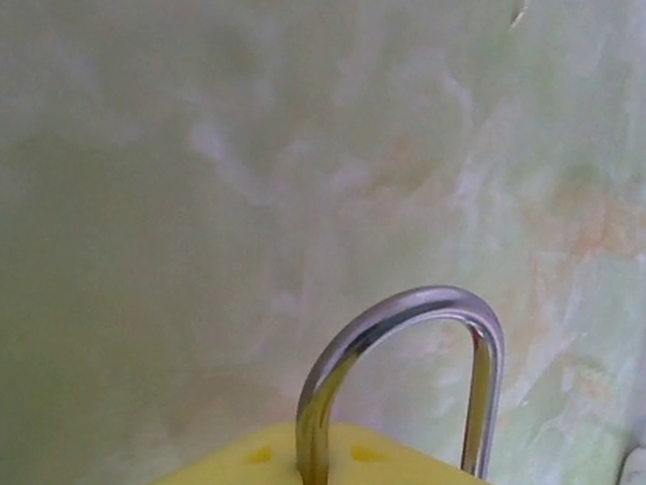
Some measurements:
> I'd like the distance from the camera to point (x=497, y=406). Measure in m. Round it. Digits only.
0.20
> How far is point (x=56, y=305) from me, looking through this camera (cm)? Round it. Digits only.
8
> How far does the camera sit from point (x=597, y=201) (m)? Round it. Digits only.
0.22
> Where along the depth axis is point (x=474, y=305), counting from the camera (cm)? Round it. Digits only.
17
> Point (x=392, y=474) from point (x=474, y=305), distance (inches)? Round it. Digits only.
4
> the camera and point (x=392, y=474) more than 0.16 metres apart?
no
